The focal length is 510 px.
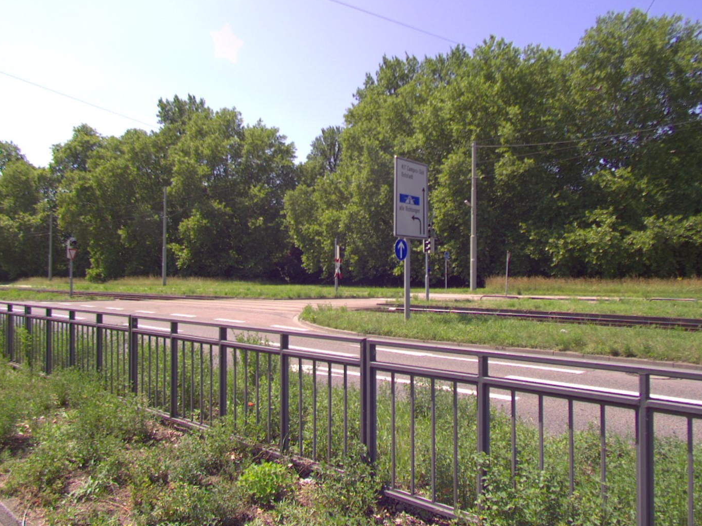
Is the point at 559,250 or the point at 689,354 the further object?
the point at 559,250

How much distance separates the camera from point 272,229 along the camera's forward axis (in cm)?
6289

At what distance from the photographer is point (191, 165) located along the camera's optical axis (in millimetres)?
63764

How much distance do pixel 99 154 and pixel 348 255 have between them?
43.8 meters

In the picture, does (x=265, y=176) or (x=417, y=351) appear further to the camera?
(x=265, y=176)

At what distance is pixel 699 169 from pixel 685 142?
11.9 feet

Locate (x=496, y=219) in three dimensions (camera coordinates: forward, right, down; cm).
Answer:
(4381, 1231, -360)

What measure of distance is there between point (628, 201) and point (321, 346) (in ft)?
119

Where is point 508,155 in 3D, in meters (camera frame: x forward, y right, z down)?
(40.84, 12.43, -8.31)

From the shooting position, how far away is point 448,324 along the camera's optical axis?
12.8m

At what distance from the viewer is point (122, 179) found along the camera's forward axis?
6401 centimetres

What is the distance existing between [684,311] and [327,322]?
12.0m

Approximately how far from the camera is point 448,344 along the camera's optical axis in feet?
38.6

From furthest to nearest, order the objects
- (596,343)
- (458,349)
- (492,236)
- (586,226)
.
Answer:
1. (492,236)
2. (586,226)
3. (458,349)
4. (596,343)

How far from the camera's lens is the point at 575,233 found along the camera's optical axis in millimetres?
39013

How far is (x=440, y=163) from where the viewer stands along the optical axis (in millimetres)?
51026

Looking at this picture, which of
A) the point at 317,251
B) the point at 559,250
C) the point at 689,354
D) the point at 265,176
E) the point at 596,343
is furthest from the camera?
the point at 265,176

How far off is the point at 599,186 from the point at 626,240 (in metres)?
6.98

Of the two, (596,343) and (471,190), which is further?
(471,190)

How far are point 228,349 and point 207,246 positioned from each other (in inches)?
2098

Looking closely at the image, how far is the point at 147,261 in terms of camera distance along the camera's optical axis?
214 ft

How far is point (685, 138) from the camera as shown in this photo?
43.0 meters

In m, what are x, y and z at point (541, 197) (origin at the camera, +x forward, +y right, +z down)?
(42.33, 15.60, -5.23)
